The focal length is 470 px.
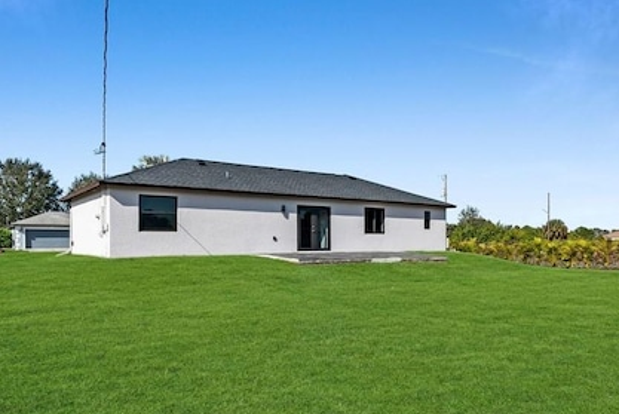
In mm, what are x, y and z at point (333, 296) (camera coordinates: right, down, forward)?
(526, 1920, 9869)

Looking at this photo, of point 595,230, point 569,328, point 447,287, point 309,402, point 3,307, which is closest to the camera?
point 309,402

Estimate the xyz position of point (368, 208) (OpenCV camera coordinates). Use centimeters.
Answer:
(285, 12, 2201)

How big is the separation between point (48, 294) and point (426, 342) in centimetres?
781

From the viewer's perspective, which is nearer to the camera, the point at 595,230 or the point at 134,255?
the point at 134,255

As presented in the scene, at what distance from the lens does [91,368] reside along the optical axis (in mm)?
4964

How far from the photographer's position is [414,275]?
13915 mm

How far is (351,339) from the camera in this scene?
6.11 metres

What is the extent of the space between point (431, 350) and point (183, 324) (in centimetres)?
369

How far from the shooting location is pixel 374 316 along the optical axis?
301 inches

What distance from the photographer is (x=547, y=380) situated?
432 centimetres

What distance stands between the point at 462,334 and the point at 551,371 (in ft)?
5.62

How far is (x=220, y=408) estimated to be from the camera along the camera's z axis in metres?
3.83

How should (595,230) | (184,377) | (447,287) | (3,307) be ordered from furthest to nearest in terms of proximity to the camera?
(595,230) > (447,287) > (3,307) > (184,377)

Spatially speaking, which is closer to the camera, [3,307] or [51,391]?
[51,391]

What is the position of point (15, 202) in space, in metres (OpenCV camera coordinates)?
(-40.81, -0.32, 69.13)

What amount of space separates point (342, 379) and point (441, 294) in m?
6.21

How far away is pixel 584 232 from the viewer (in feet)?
101

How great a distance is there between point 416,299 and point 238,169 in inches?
551

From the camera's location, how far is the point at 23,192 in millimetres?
69428

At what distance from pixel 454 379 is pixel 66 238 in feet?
130

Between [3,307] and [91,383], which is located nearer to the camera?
[91,383]

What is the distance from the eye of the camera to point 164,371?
15.8 ft
